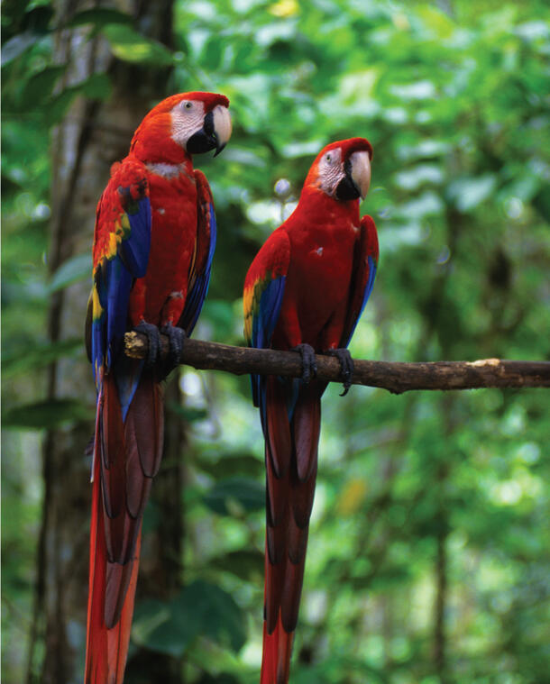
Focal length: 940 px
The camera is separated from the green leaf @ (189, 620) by fifty-seven inches.
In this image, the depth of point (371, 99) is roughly seventy-nine inches.
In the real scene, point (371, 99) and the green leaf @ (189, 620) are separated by forty-five inches, point to point.
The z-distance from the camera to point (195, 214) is forty-four inches.
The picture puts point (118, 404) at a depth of thirty-eight inches.
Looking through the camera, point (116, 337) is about forty inches away.
